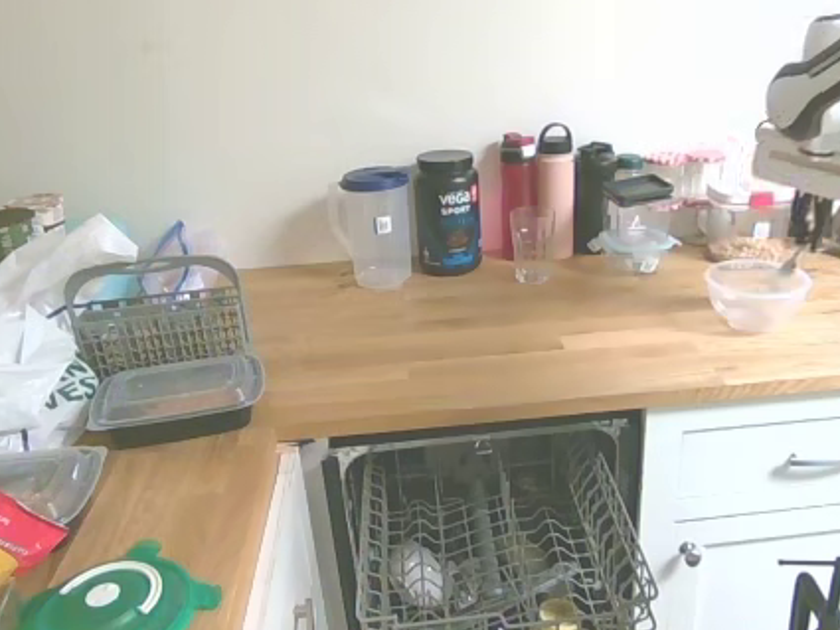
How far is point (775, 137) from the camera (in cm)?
116.5
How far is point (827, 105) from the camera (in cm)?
93.0
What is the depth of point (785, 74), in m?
0.974
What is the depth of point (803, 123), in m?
0.964
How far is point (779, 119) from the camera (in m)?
0.989
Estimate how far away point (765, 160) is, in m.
1.190
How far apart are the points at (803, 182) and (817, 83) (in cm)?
26.3
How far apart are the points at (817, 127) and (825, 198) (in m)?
0.214
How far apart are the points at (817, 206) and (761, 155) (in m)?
0.112
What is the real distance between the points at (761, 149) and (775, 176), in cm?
4.7
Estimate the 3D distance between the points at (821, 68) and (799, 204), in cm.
31.6
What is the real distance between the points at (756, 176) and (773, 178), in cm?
3.0
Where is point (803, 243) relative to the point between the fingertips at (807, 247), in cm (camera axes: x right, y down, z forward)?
-1.0, -0.6, -0.8
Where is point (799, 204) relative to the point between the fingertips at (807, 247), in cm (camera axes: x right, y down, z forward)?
-2.7, -6.4, -3.2
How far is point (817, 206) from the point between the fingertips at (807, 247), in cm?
8.0
